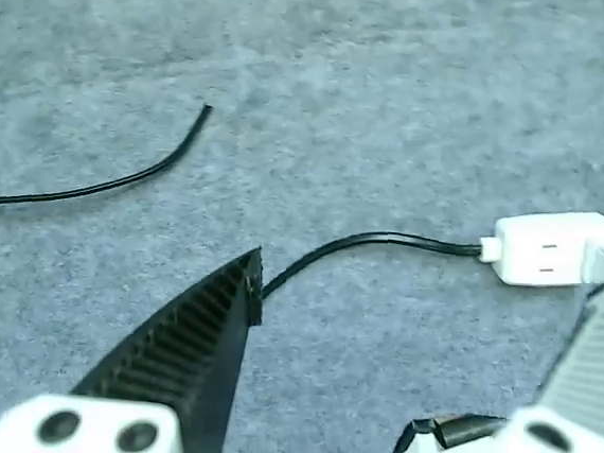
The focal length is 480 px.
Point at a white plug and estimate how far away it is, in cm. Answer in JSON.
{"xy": [536, 250], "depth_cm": 22.3}
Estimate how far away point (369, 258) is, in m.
0.24
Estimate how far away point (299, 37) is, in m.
0.22
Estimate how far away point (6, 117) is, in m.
0.24
